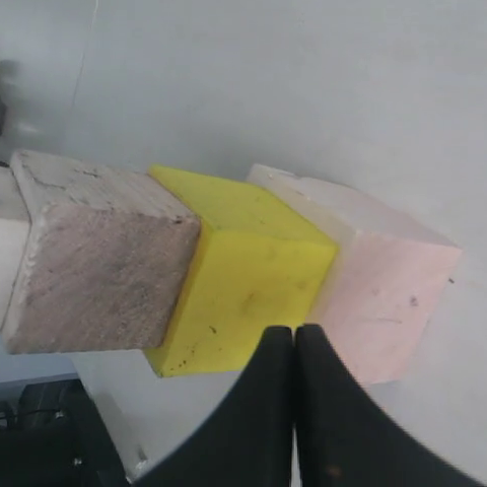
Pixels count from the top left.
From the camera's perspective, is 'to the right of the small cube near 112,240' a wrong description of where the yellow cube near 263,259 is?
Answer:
no
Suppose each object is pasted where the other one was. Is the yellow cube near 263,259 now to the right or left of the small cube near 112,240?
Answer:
left
